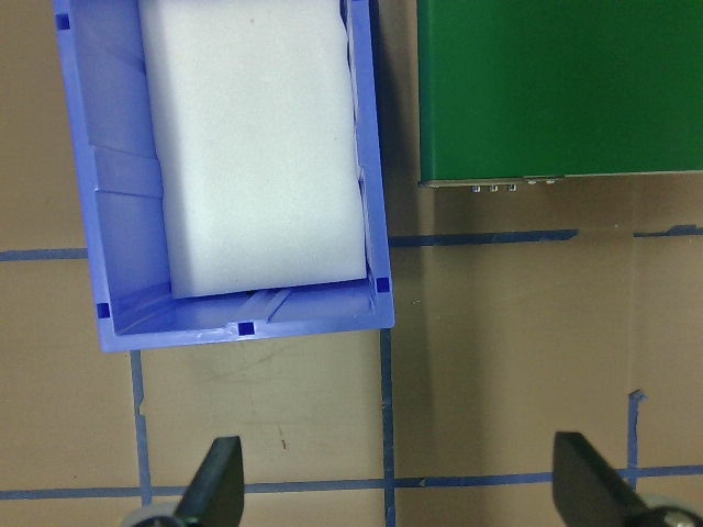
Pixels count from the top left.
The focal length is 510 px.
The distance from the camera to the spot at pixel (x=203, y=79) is forty-three centimetres.
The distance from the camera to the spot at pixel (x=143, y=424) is fifty centimetres.
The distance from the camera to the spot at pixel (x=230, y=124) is forty-three centimetres.
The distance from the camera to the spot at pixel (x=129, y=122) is thirty-nine centimetres.
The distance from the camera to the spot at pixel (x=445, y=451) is fifty centimetres.
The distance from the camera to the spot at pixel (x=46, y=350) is forty-nine centimetres.
